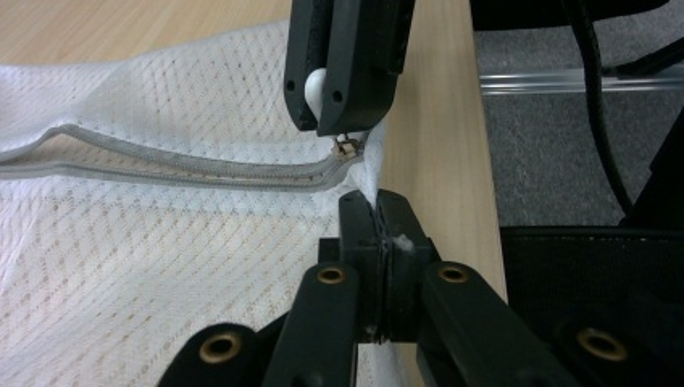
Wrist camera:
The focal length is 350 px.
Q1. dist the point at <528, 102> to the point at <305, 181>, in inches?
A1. ~44.5 inches

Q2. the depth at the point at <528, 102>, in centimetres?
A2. ~106.6 centimetres

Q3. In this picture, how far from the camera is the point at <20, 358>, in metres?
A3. ~0.116 metres

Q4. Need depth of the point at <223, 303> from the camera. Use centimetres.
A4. ~11.7 centimetres

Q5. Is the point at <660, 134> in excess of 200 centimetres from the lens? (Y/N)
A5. N

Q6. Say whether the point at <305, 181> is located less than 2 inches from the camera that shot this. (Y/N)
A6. N

